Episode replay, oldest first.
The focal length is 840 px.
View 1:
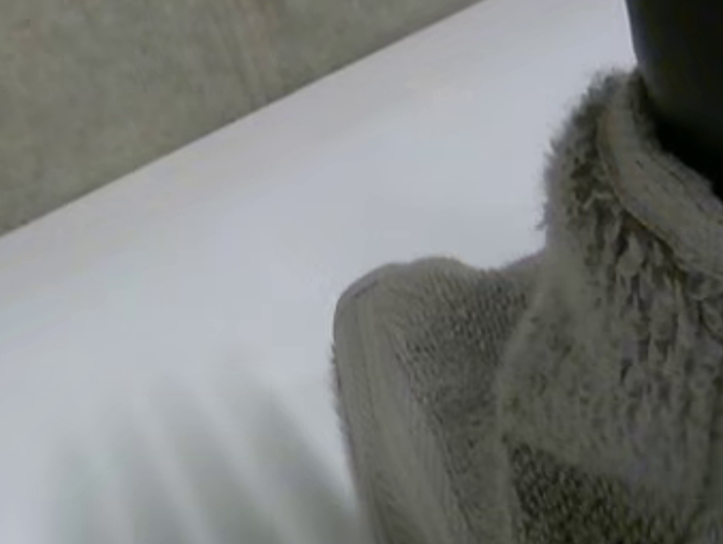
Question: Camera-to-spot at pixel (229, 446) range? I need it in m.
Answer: 0.339 metres.

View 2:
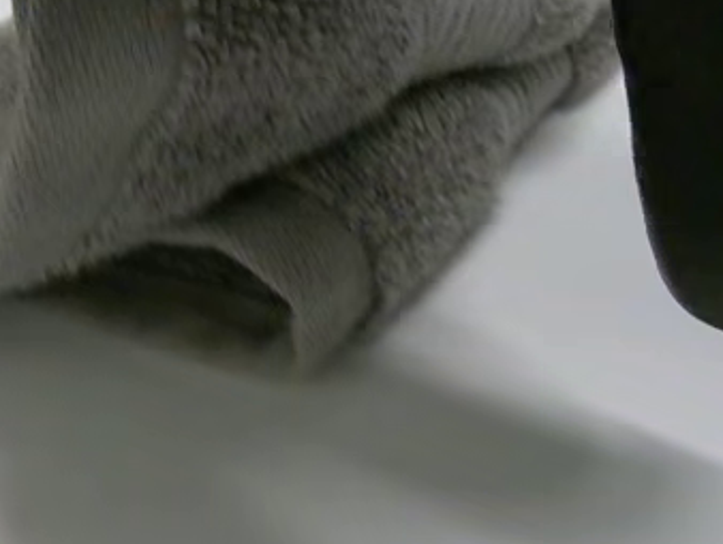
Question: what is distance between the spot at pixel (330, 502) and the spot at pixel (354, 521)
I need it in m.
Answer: 0.006 metres.

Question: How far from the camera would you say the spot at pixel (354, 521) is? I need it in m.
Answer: 0.164 metres.

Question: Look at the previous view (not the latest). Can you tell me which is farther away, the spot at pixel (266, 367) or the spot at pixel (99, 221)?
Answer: The spot at pixel (99, 221).

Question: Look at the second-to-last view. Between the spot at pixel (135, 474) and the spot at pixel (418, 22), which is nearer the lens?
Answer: The spot at pixel (135, 474).

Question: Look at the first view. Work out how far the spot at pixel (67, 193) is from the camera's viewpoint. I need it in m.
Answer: 0.677 metres.

